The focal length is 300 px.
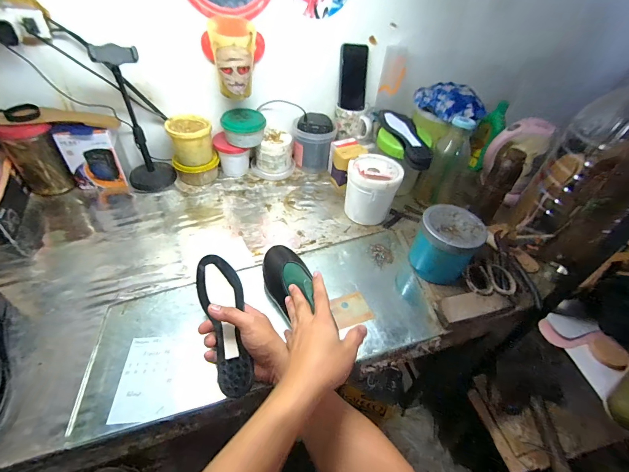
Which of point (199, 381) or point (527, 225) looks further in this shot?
point (527, 225)

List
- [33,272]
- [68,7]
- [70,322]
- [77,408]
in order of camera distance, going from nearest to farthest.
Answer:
[77,408] → [70,322] → [33,272] → [68,7]

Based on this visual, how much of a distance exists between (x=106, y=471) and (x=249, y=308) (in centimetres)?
64.2

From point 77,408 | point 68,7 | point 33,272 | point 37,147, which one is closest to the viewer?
point 77,408

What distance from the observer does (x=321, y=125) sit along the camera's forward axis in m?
0.822

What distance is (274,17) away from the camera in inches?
27.81

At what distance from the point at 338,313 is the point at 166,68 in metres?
0.971

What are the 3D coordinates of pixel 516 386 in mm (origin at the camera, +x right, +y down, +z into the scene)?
(498, 371, 753)

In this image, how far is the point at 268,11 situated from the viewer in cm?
69.3

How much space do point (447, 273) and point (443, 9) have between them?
709 millimetres

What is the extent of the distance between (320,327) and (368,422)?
13.5 centimetres

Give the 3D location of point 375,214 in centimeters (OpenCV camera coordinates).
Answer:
(14.6, -5.1, 73.0)

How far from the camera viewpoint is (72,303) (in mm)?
542

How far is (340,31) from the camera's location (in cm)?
76.9

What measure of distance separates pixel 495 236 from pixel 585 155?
0.748ft

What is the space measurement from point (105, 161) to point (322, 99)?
580mm

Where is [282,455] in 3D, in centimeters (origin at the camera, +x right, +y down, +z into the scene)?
(-3.2, 22.0, 30.8)

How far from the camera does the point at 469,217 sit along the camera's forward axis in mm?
618

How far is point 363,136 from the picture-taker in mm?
862

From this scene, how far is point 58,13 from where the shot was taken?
786 mm

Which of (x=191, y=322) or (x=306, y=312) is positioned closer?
(x=306, y=312)

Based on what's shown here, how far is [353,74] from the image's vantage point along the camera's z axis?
2.727 ft

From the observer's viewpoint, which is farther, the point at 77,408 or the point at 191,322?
the point at 191,322
